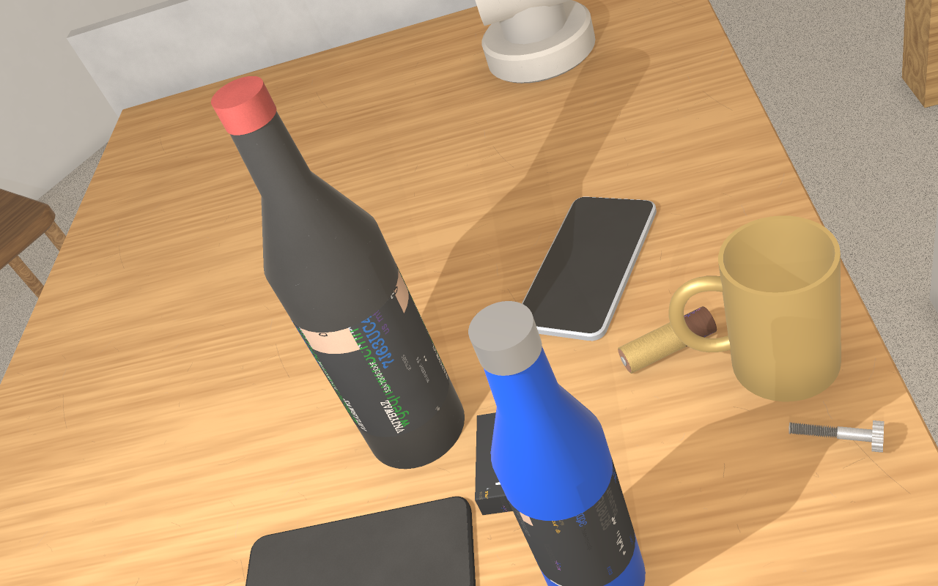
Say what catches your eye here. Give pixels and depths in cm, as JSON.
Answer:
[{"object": "phone", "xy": [588, 266], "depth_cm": 74.0}]

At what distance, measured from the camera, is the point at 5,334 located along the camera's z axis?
2.290m

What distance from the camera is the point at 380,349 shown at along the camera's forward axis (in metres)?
0.575

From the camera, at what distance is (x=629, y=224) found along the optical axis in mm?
762

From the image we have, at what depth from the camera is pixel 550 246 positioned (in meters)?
0.772

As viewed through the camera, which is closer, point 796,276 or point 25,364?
point 796,276

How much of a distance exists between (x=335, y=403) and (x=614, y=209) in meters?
0.288

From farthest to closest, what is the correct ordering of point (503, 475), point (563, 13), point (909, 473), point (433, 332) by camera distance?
point (563, 13)
point (433, 332)
point (909, 473)
point (503, 475)

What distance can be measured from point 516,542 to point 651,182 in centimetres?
36.4

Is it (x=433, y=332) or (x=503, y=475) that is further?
(x=433, y=332)

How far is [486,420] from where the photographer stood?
25.28 inches

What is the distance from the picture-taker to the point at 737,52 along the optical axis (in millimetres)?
2247

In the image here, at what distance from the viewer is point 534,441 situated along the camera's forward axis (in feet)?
1.417

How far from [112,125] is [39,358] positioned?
2216mm

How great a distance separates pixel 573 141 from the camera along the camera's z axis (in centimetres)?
88.1

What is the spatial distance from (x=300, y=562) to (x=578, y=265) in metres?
0.317

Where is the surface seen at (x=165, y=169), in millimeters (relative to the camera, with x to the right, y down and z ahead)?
(-360, -147, 1074)

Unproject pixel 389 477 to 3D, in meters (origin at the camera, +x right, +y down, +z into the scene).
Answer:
(-0.058, 0.134, 0.657)
